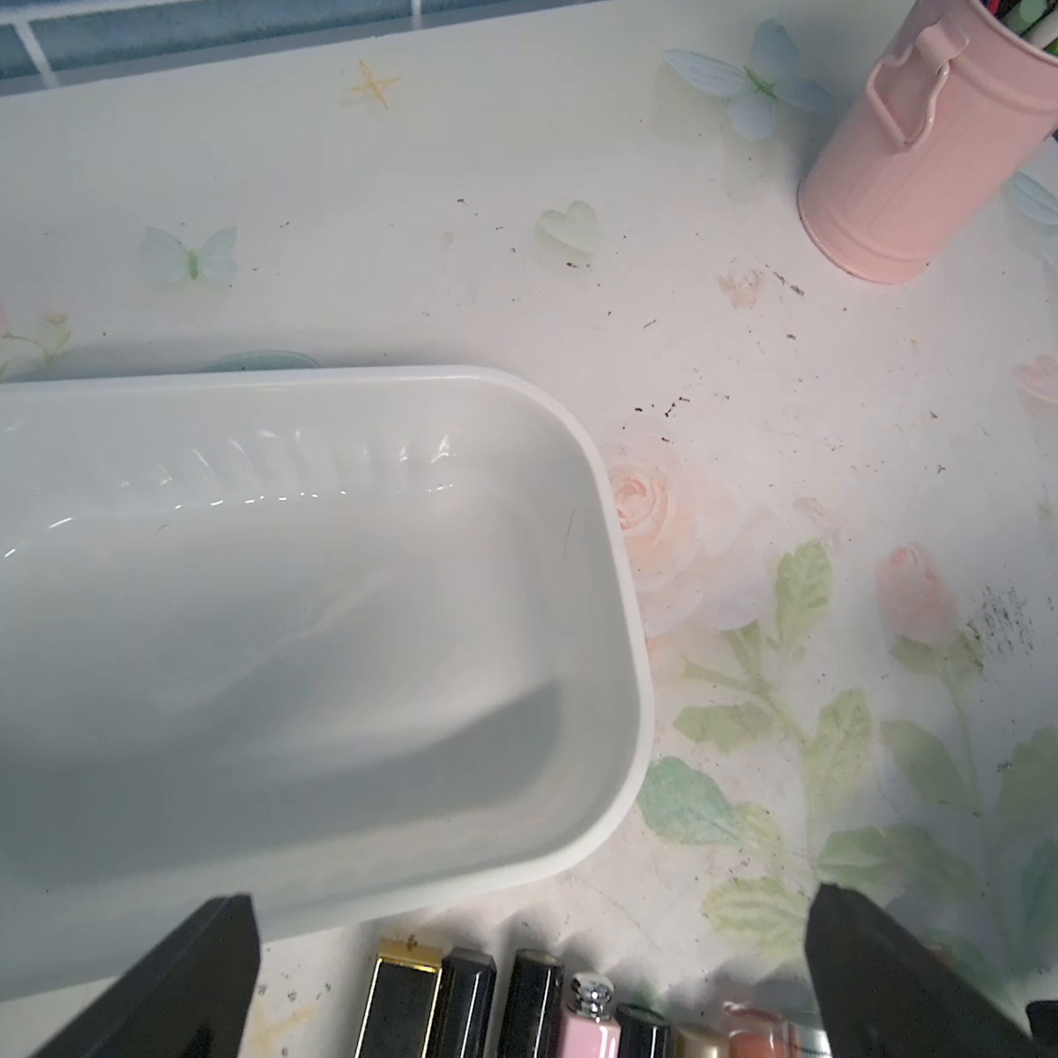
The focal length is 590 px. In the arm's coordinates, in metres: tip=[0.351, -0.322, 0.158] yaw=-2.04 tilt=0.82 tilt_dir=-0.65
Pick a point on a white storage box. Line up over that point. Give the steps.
White storage box: pixel (618, 567)
Going straight down, the gripper lands at: (460, 836)
Gap right in the image ≈ 0.046 m
Gap up in the image ≈ 0.083 m
Image right, in the arm's axes = (cos(yaw), sin(yaw)) = (cos(-2.04), sin(-2.04)) = (-0.452, -0.892)
Image up, in the arm's axes = (-sin(yaw), cos(yaw)) = (0.892, -0.452)
Move = gap right × image right + gap up × image up = 0.046 × (-0.452, -0.892) + 0.083 × (0.892, -0.452) = (0.053, -0.079) m
Target = tip + move = (0.351, -0.322) + (0.053, -0.079) = (0.404, -0.401) m
Distance to move = √(0.053² + (-0.079)²) = 0.095 m
Lined up already (within 0.02 m)? 0.095 ≥ 0.02, so no
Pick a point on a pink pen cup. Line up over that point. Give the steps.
Pink pen cup: pixel (920, 166)
Going straight down, the gripper lands at: (460, 836)
Gap right in the image ≈ 0.213 m
Gap up in the image ≈ 0.291 m
Image right, in the arm's axes = (cos(yaw), sin(yaw)) = (cos(-2.04), sin(-2.04)) = (-0.452, -0.892)
Image up, in the arm's axes = (-sin(yaw), cos(yaw)) = (0.892, -0.452)
Move = gap right × image right + gap up × image up = 0.213 × (-0.452, -0.892) + 0.291 × (0.892, -0.452) = (0.163, -0.322) m
Target = tip + move = (0.351, -0.322) + (0.163, -0.322) = (0.514, -0.644) m
Distance to move = √(0.163² + (-0.322)²) = 0.361 m
Lined up already (within 0.02 m)? 0.361 ≥ 0.02, so no
